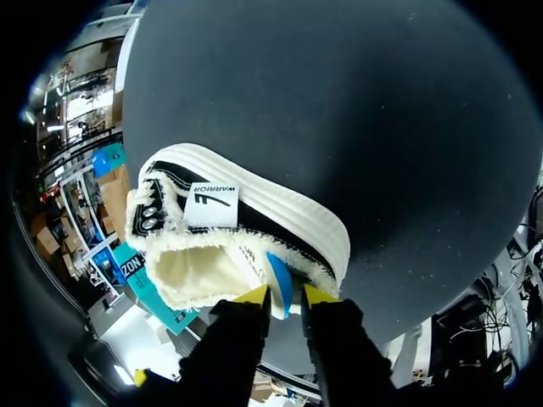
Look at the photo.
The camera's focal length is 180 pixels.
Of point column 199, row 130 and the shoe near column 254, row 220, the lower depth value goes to the shoe near column 254, row 220.
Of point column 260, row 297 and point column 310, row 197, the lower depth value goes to point column 260, row 297.
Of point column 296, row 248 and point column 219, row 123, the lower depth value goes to point column 296, row 248.
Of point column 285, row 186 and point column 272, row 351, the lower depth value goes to point column 285, row 186.
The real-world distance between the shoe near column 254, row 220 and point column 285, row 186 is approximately 4.3 centimeters.
